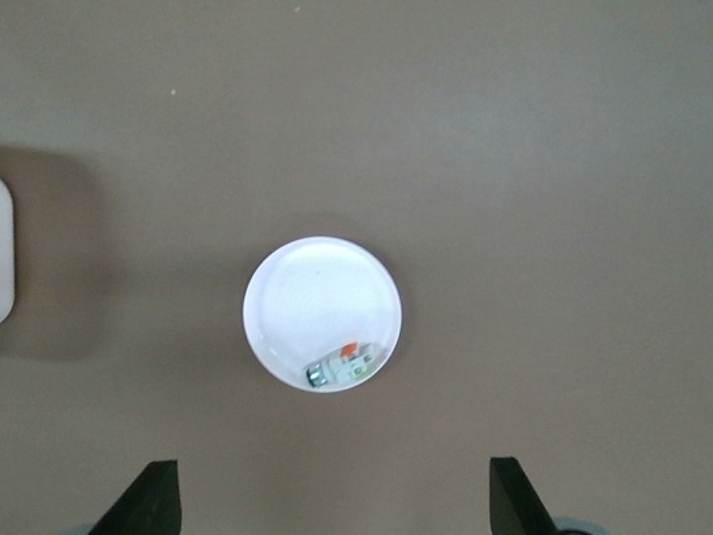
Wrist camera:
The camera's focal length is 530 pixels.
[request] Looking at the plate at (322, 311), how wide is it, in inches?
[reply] My estimate is 7.2 in.
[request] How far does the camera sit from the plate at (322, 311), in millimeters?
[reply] Roughly 630 mm.
